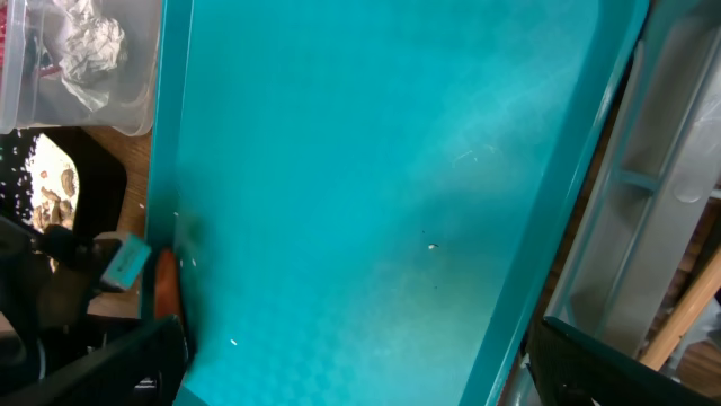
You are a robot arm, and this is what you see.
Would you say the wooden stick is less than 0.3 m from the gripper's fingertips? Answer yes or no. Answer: yes
